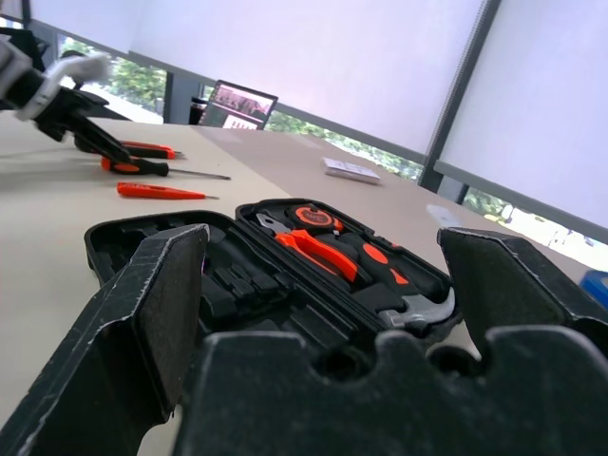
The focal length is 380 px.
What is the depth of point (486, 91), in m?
0.851
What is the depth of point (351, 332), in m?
0.281
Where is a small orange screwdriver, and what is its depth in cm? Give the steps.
Pixel: (127, 189)
Opposite edges: (117, 189), (204, 194)
Span in the image = √((204 − 117)² + (194 − 189)²) = 87 px
Physical span ≈ 10.8 cm
Depth = focal length × physical span / span in the image = 380 × 10.8 / 87 = 47.2 cm
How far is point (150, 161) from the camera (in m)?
0.514
